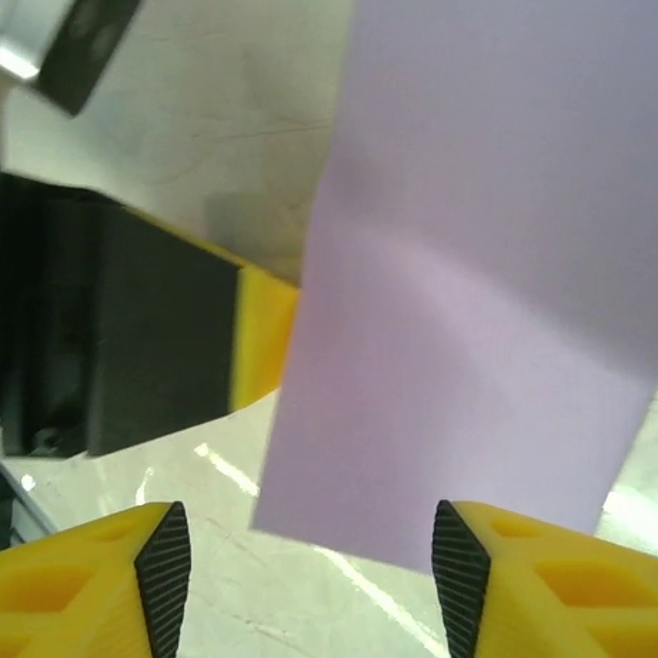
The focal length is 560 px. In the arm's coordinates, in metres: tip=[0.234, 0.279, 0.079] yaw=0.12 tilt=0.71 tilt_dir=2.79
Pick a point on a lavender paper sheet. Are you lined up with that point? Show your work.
Lavender paper sheet: pixel (551, 134)
Spot straight below the gripper: (470, 416)
Offset right in the image ≈ 0.017 m
Offset up in the image ≈ 0.069 m
Image right, in the arm's axes = (cos(yaw), sin(yaw)) = (cos(0.12), sin(0.12)) = (0.993, 0.120)
Image up, in the arm's axes = (-sin(yaw), cos(yaw)) = (-0.120, 0.993)
Move = offset right × image right + offset up × image up = 0.017 × (0.993, 0.120) + 0.069 × (-0.120, 0.993) = (0.009, 0.071) m
Target = tip + move = (0.234, 0.279) + (0.009, 0.071) = (0.243, 0.350) m
Length of the move = √(0.009² + 0.071²) = 0.072 m
Lined up (within 0.02 m)? 0.072 ≥ 0.02, so no
